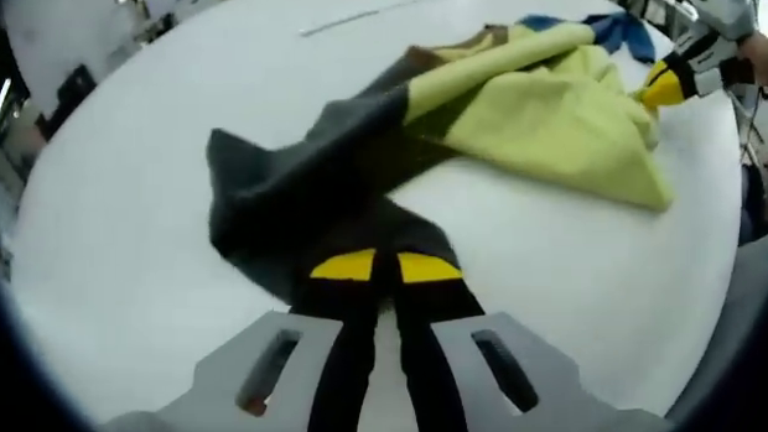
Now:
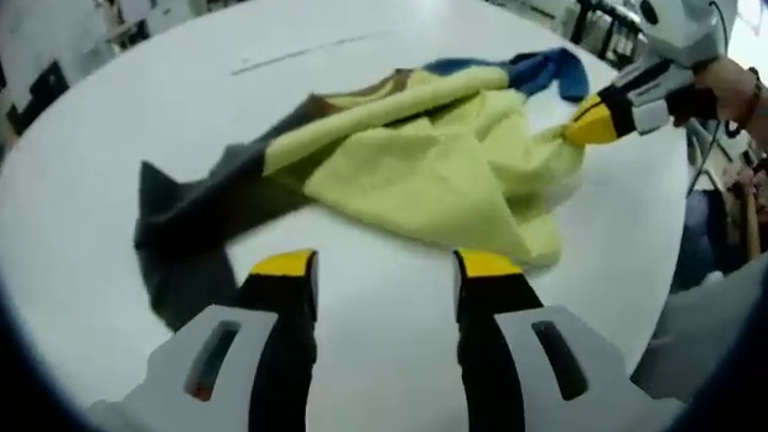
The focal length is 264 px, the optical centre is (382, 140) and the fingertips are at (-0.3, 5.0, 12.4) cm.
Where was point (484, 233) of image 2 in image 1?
[630, 178]
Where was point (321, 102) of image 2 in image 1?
[425, 54]
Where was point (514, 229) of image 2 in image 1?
[652, 174]
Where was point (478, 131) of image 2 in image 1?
[597, 80]
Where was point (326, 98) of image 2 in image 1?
[430, 50]
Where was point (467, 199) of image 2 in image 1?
[615, 143]
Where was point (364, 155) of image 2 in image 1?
[508, 99]
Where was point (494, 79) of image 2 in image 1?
[585, 35]
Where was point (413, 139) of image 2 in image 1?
[550, 83]
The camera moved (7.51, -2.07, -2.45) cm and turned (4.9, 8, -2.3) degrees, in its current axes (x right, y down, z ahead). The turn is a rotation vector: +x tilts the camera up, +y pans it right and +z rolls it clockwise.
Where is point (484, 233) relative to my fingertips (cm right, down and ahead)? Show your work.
Match in image 1: (630, 178)
Lens distortion: too large to triangulate
Depth ≈ 15.7 cm
Right of the camera ≈ 6.7 cm
Down from the camera ≈ 6.1 cm
Offset = (right, down, depth) - fingertips = (6.7, 6.1, 15.7) - (-0.3, 5.0, 12.4) = (7.0, 1.1, 3.3) cm
Between the fingers? no
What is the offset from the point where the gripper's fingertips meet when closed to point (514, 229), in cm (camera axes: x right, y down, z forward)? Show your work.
Match in image 1: (652, 174)
Lens distortion: too large to triangulate
Depth ≈ 15.1 cm
Right of the camera ≈ 8.7 cm
Down from the camera ≈ 5.9 cm
Offset = (right, down, depth) - fingertips = (8.7, 5.9, 15.1) - (-0.3, 5.0, 12.4) = (9.0, 0.9, 2.7) cm
Between the fingers? no
